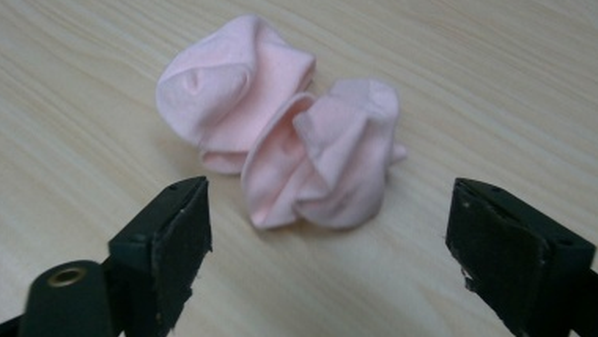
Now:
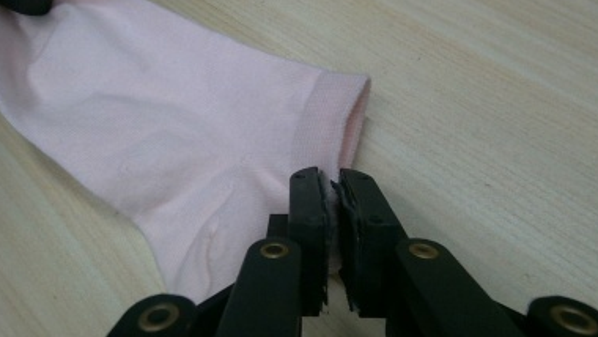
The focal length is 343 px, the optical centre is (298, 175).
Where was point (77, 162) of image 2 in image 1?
out of view
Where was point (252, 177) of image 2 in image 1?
out of view
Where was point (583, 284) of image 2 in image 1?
out of view
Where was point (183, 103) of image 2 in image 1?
out of view
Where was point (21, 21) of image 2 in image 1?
out of view
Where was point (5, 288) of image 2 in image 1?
out of view
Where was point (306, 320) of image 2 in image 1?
out of view
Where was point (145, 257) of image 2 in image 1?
out of view
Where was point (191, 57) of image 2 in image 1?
out of view
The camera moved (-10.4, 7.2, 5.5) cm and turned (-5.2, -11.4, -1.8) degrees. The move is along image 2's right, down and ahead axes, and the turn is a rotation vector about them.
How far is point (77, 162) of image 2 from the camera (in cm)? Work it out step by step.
Match in image 1: out of view, so can't triangulate
Depth by eye: about 11.0 cm
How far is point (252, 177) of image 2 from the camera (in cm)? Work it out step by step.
Match in image 1: out of view, so can't triangulate
Depth by eye: about 9.9 cm
